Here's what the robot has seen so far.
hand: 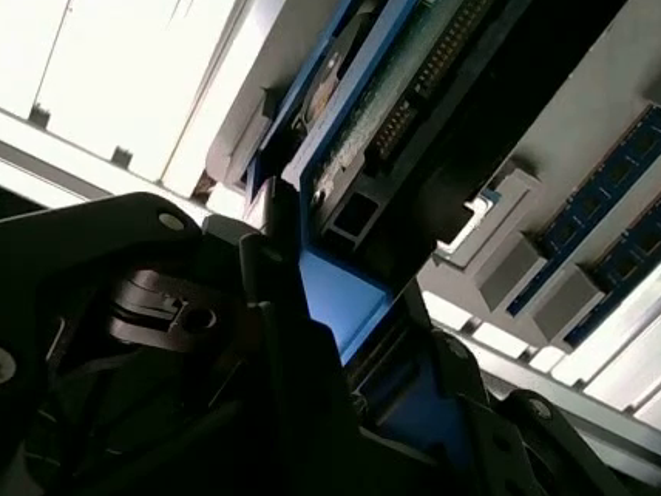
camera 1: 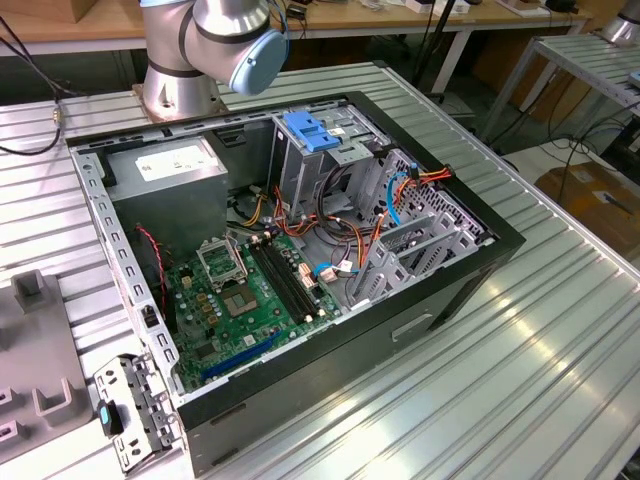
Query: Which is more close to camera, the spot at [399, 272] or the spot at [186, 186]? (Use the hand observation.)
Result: spot at [399, 272]
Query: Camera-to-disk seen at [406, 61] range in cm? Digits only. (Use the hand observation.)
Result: 12.9
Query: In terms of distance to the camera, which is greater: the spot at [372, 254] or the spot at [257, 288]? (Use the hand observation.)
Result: spot at [372, 254]
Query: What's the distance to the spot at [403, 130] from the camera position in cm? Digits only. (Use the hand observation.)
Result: 12.2
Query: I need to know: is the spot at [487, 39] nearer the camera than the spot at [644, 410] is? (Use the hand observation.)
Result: yes
